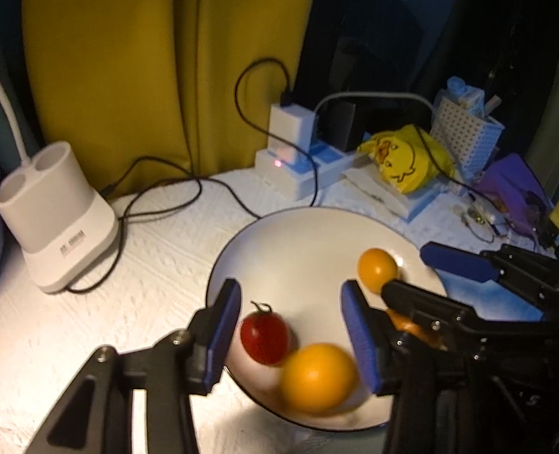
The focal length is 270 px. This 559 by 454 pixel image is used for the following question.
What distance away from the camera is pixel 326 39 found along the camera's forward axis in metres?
0.287

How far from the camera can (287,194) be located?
11.15 inches

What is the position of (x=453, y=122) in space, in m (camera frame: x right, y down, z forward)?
(0.275, -0.166, 0.334)

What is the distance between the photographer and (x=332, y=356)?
5.20 inches

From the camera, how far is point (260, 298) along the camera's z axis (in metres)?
0.186

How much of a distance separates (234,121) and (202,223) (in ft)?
0.364

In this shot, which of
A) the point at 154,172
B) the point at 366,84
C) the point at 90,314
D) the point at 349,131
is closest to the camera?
the point at 90,314

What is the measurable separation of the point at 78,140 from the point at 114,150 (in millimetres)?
41

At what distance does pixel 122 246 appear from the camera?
0.208m

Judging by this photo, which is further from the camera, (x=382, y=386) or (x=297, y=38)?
(x=297, y=38)

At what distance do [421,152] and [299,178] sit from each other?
14.6cm

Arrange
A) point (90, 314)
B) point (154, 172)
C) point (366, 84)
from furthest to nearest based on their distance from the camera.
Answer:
point (366, 84) > point (154, 172) > point (90, 314)

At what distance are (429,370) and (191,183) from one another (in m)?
0.277

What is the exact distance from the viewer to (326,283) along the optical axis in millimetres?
203

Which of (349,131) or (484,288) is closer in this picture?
(484,288)

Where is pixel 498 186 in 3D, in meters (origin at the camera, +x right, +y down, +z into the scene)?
(0.336, -0.061, 0.303)

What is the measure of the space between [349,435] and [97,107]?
12.33 inches

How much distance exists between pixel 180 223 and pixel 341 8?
1.107ft

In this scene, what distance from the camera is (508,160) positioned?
1.163 feet

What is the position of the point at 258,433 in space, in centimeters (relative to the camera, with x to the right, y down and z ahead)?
(-1.4, 12.3, 12.3)

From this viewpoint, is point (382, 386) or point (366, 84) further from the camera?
point (366, 84)

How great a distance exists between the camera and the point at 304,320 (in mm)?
179

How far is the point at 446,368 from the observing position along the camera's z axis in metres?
0.064
